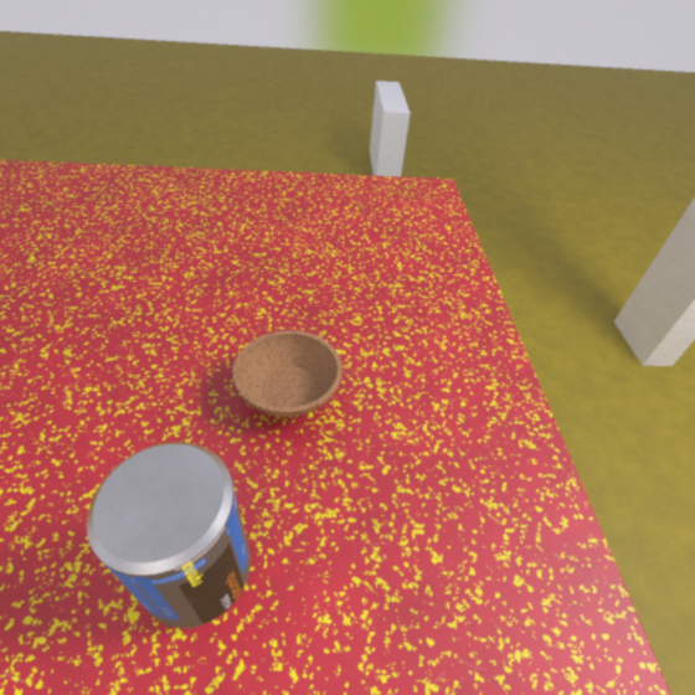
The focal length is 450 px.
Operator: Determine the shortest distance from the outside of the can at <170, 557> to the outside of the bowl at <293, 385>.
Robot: 3 inches
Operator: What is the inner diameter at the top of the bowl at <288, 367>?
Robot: 4 inches
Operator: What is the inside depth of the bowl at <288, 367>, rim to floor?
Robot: 1 inch
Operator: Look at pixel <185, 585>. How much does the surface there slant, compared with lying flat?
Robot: 90 deg
